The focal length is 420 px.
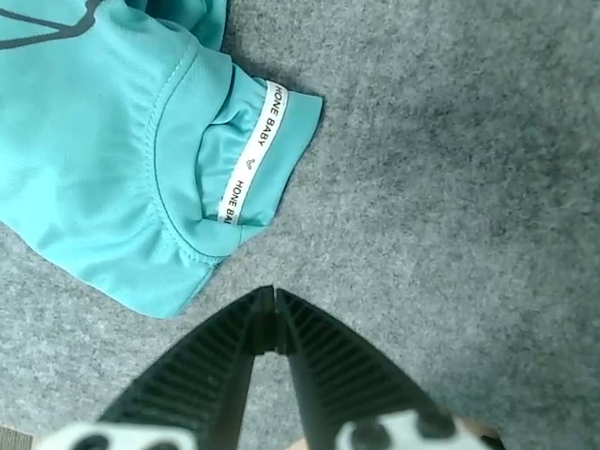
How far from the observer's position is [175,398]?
0.284ft

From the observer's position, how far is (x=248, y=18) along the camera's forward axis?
0.20m

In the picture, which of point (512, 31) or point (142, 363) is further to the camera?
point (142, 363)

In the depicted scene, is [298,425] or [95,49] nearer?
[95,49]

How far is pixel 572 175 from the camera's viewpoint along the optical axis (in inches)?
7.87

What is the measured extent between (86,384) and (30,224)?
0.354 ft

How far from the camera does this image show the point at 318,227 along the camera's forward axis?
0.21 metres

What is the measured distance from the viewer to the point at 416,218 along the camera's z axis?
0.21 metres

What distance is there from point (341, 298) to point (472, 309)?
67 millimetres

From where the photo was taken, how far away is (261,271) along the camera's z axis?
22.2cm

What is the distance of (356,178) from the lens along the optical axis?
0.682ft

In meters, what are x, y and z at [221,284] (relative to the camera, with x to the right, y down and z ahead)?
(-0.041, 0.031, 0.225)

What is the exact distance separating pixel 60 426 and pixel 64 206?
150 mm

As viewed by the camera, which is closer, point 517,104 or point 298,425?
point 517,104

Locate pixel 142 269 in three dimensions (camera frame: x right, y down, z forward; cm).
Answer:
(-7.3, 2.0, 19.8)

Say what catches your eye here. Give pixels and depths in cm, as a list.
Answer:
- teal shirt (104, 159): 18.5 cm

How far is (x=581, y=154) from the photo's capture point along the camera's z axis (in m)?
0.20

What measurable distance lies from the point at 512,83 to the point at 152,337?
0.22 meters
